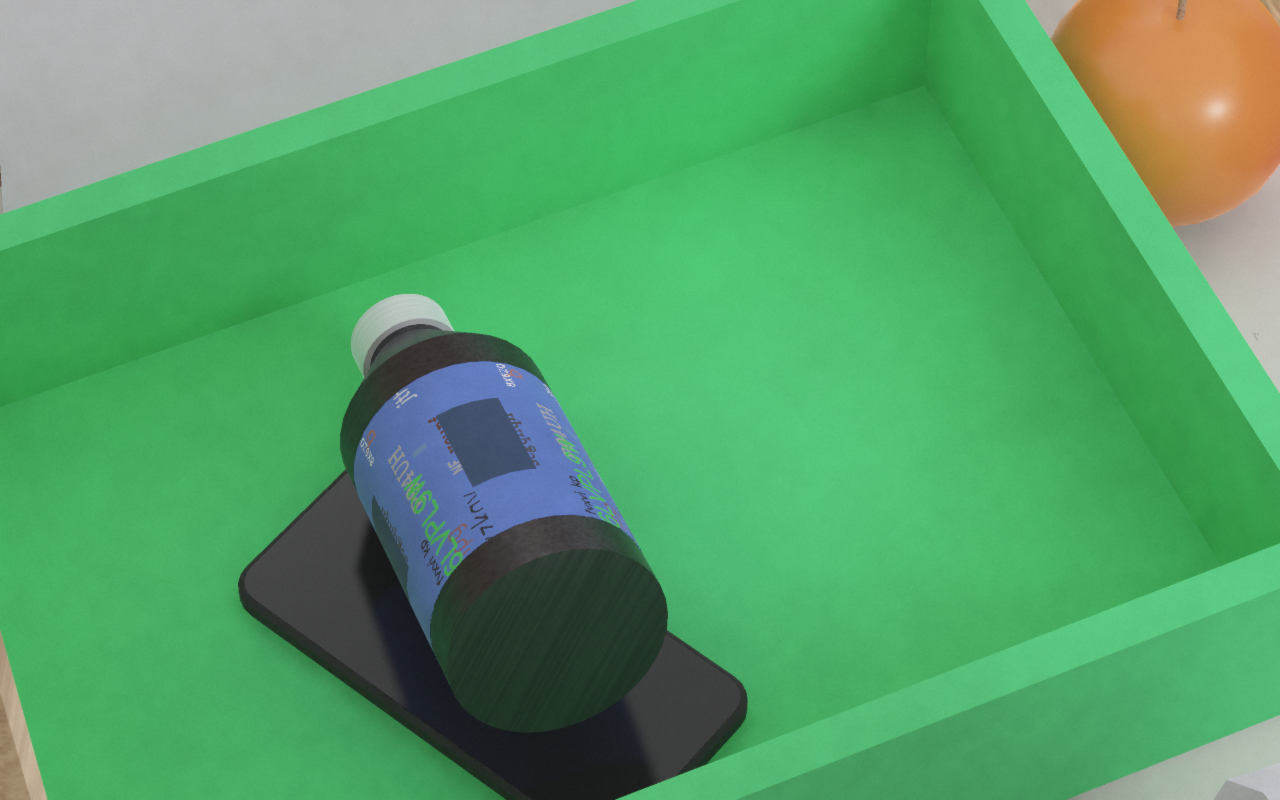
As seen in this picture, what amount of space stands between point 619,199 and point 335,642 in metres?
0.18

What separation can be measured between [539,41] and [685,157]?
80mm

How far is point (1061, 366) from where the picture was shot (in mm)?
1163

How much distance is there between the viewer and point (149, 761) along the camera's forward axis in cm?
108.8

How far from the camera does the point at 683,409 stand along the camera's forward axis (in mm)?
1155

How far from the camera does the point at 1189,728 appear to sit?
3.538 ft

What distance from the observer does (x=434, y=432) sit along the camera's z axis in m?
1.06

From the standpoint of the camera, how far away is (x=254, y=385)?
116.2 cm

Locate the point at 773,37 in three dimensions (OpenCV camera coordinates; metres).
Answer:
(0.041, -0.111, 1.174)

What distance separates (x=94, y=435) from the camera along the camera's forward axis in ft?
3.78

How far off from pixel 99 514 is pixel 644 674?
0.19 m

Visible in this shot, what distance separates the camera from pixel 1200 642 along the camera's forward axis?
3.407 ft

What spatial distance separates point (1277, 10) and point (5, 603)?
4.718 feet

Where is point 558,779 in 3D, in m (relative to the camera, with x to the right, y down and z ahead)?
(-0.023, 0.106, 1.074)

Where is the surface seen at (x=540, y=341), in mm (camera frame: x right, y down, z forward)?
(-30, -18, 1170)

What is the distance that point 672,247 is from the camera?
1.19 m

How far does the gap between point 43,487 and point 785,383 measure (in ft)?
0.73

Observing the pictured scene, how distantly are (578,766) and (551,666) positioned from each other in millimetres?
51
